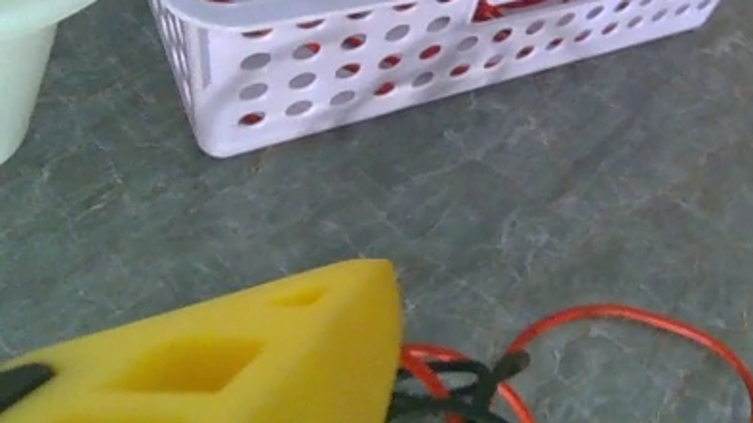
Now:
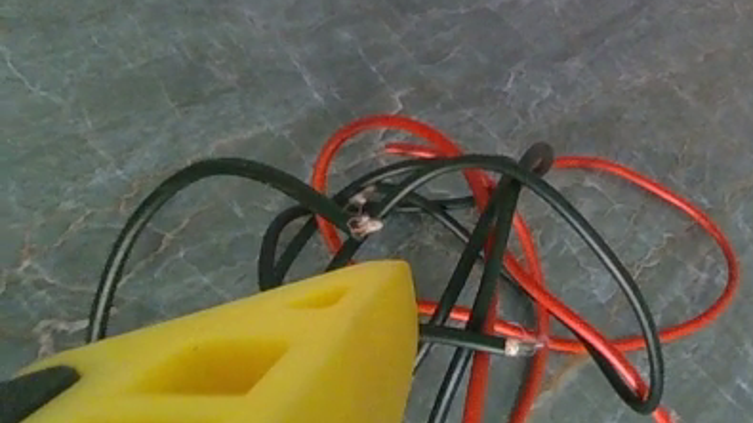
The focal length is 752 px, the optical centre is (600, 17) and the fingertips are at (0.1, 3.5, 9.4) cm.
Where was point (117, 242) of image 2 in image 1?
out of view
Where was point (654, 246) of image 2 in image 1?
[671, 389]
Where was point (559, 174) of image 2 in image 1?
[563, 328]
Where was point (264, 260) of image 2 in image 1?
out of view
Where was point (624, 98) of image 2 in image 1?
[625, 225]
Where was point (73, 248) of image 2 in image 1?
out of view
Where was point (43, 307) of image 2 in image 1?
out of view
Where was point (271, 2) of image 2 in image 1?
[254, 208]
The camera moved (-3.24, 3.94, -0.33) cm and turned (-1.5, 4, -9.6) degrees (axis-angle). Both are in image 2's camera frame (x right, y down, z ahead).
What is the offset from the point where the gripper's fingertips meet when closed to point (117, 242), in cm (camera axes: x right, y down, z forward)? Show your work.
Same point in image 1: out of view, so can't triangulate
Depth ≈ 16.5 cm
Right of the camera = (x - centre x) * depth / focal length = (117 - 600) * 16.5 / 752 = -10.6 cm
Down from the camera = (y - centre y) * depth / focal length = (242 - 17) * 16.5 / 752 = 4.9 cm
Offset = (right, down, depth) - fingertips = (-10.6, 4.9, 16.5) - (0.1, 3.5, 9.4) = (-10.7, 1.4, 7.1) cm
Would closing now pinch that exact spot? no
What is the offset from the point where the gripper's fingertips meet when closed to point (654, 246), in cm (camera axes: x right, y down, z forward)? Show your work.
Same point in image 1: (671, 389)
Lens distortion: small
With the camera's turn undone = (671, 389) rotated by (1.5, -4, 9.6) degrees = (558, 367)
Shift in y = 367 - 246 = 121 px
Pixels from centre = 367 - 17 = 350 px
Depth = (focal length * move down - pixels from centre * move ahead) / shift = (752 * 3.94 - 350 * (-0.33)) / 121 = (2962.88 - (-115.5)) / 121 = 3078.38 / 121 = 25.4 cm
Right of the camera = (x - centre x) * depth / focal length = (654 - 600) * 25.4 / 752 = 1.8 cm
Down from the camera = (y - centre y) * depth / focal length = (246 - 17) * 25.4 / 752 = 7.7 cm
Offset = (right, down, depth) - fingertips = (1.8, 7.7, 25.4) - (0.1, 3.5, 9.4) = (1.7, 4.2, 16.0) cm
Would closing now pinch that exact spot? no
